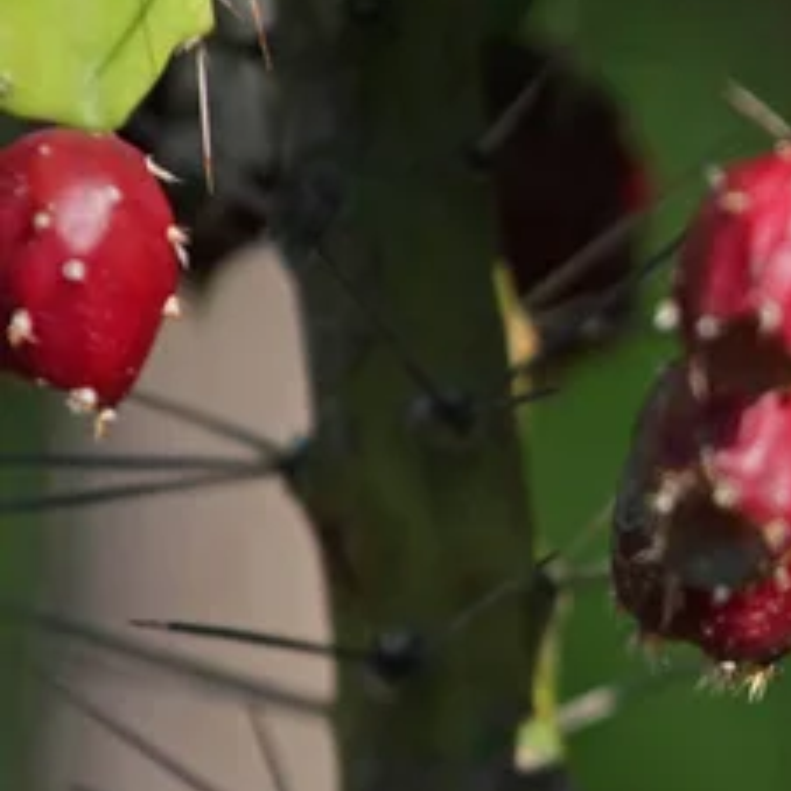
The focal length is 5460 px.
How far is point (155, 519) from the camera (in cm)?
111.1
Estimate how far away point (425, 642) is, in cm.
77.2
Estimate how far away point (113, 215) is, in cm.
66.5
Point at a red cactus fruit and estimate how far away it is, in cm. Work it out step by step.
Location: (561, 190)
Opposite edges: (533, 47), (589, 337)
Size in the image = √((589 - 533)² + (337 - 47)²) = 295 px
Physical size ≈ 4.6 cm
Distance = focal length × physical size / size in the image = 5460 × 4.6 / 295 = 85.1 cm
